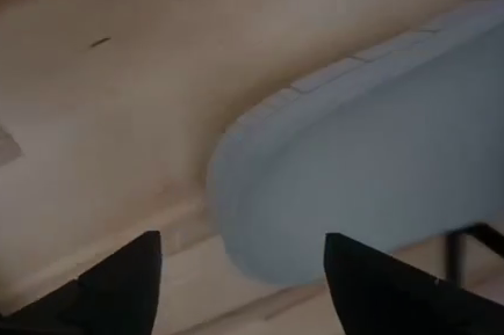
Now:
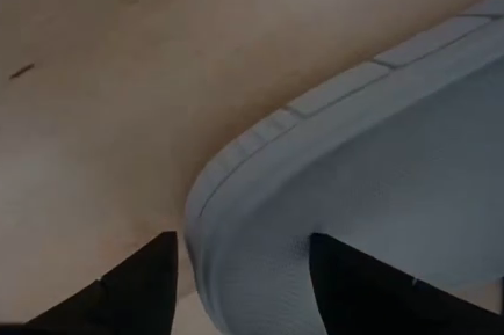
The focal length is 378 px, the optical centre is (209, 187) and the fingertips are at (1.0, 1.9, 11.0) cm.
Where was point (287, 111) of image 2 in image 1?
[290, 89]
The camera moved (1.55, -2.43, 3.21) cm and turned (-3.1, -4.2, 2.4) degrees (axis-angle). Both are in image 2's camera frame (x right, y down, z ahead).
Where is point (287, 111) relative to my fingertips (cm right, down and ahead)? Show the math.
Same point in image 1: (290, 89)
Lens distortion: small
With the camera's turn undone = (290, 89) rotated by (3.1, 4.2, -2.4) degrees = (316, 61)
Parallax in y = 61 - 111 = -50 px
Pixels from centre = 61 - 187 = -126 px
Depth = (focal length * move down - pixels from centre * move ahead) / parallax = (378 * (-2.43) - (-126) * 3.21) / (-50) = (-918.54 - (-404.46)) / (-50) = -514.08 / (-50) = 10.3 cm
Right of the camera = (x - centre x) * depth / focal length = (287 - 209) * 10.3 / 378 = 2.1 cm
Down from the camera = (y - centre y) * depth / focal length = (111 - 187) * 10.3 / 378 = -2.1 cm
Offset = (right, down, depth) - fingertips = (2.1, -2.1, 10.3) - (1.0, 1.9, 11.0) = (1.1, -4.0, -0.7) cm
Between the fingers? no
